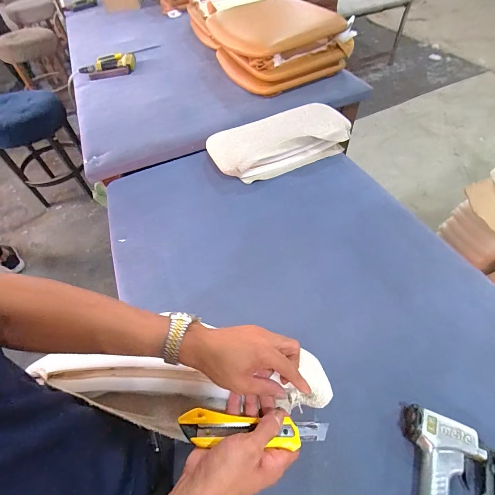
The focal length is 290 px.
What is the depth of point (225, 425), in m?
0.326
